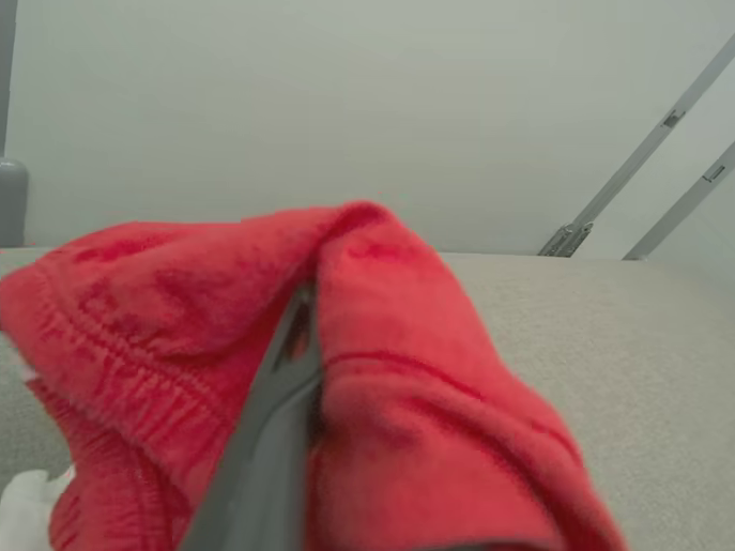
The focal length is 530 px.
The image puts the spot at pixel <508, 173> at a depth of 911 millimetres.
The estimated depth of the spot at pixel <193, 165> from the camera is 590 millimetres.
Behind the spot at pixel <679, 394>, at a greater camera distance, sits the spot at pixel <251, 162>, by 181 millimetres.
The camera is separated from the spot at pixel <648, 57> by 845 millimetres.
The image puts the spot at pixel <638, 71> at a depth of 862 millimetres.
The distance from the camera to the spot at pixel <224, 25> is 487 millimetres.
